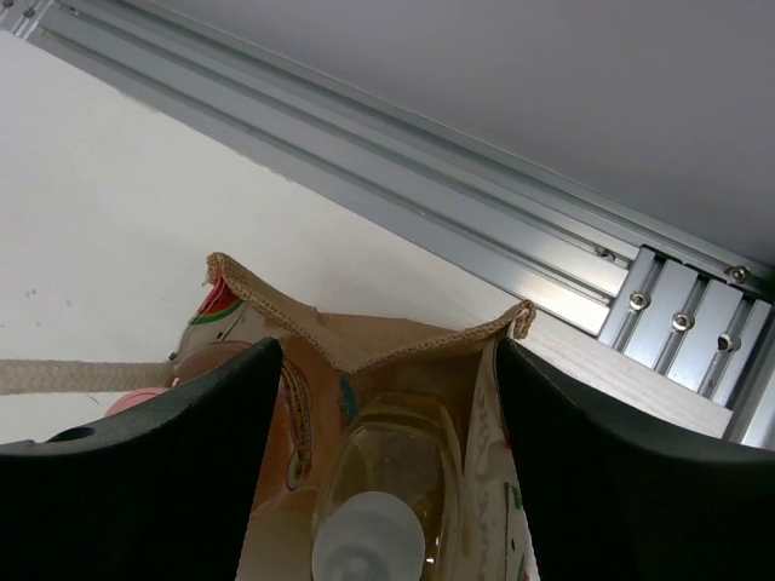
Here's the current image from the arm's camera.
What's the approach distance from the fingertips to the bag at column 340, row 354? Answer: approx. 0.7 cm
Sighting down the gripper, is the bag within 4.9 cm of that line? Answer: yes
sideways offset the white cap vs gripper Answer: left 0.4 cm
